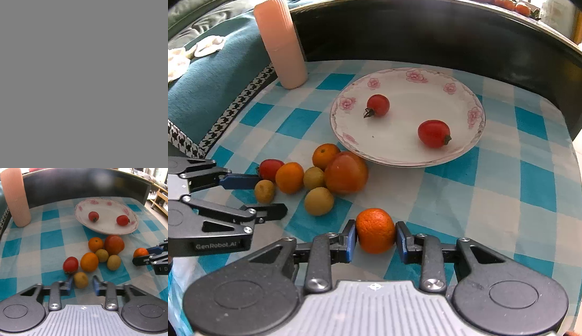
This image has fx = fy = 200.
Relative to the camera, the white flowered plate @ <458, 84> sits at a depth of 9.3 inches.
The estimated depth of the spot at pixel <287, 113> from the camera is 11.6 inches.
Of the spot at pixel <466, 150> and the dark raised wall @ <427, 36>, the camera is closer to the spot at pixel <466, 150>.
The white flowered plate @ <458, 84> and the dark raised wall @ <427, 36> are 4.4 inches apart.
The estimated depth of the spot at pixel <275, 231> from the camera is 7.2 inches.
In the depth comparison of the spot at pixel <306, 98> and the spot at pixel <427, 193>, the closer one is the spot at pixel <427, 193>.
